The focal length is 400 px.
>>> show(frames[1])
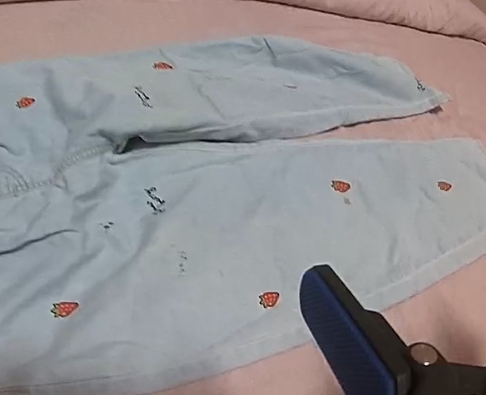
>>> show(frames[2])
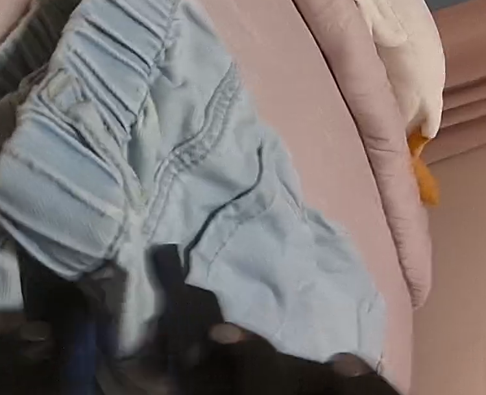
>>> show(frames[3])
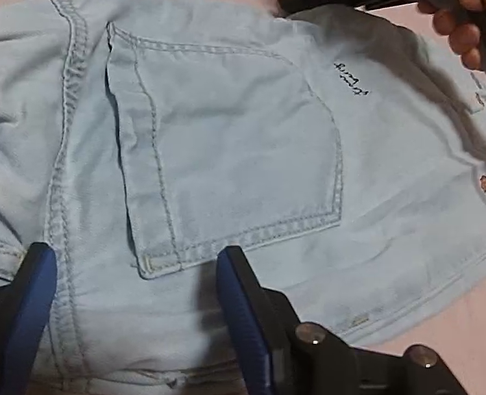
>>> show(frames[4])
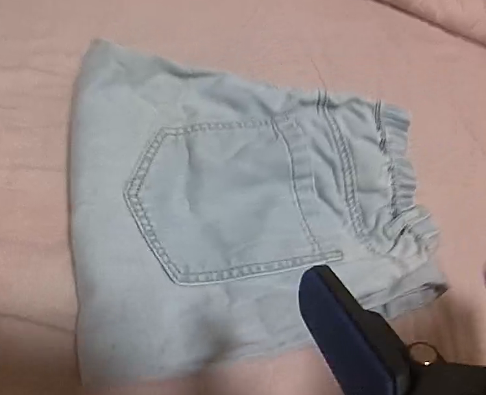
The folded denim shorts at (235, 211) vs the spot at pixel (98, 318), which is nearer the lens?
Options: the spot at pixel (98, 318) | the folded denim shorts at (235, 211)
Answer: the spot at pixel (98, 318)
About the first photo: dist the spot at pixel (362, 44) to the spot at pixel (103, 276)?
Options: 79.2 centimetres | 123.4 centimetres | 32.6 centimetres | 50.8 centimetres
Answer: 50.8 centimetres
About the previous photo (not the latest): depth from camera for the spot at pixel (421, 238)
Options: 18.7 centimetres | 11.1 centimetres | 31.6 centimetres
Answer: 18.7 centimetres
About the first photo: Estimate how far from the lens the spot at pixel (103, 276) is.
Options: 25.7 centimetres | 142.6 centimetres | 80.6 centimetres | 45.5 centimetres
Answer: 25.7 centimetres
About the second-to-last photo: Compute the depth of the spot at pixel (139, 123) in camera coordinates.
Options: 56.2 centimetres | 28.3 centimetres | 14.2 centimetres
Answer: 14.2 centimetres
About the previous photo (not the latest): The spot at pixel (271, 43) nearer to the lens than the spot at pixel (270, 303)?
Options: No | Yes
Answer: No
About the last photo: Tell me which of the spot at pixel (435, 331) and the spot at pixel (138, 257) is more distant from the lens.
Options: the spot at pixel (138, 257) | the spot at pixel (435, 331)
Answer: the spot at pixel (435, 331)
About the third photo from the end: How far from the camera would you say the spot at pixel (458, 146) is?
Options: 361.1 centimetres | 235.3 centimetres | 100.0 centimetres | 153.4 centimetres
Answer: 153.4 centimetres
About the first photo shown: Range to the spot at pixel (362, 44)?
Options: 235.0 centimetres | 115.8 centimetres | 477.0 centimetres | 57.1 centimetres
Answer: 57.1 centimetres
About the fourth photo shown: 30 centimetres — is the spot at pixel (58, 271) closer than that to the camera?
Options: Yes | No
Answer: Yes
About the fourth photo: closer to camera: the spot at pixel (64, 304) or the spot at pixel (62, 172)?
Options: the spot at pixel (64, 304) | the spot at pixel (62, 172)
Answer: the spot at pixel (64, 304)
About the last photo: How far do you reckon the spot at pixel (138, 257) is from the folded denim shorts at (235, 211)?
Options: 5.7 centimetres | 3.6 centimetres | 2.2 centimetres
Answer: 5.7 centimetres
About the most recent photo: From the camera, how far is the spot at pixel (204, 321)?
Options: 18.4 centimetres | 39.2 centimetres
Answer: 18.4 centimetres
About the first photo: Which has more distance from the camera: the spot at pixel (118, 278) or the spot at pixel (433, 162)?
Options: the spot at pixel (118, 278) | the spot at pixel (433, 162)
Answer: the spot at pixel (433, 162)
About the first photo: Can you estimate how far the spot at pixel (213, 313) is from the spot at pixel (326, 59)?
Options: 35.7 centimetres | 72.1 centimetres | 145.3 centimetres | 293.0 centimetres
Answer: 35.7 centimetres
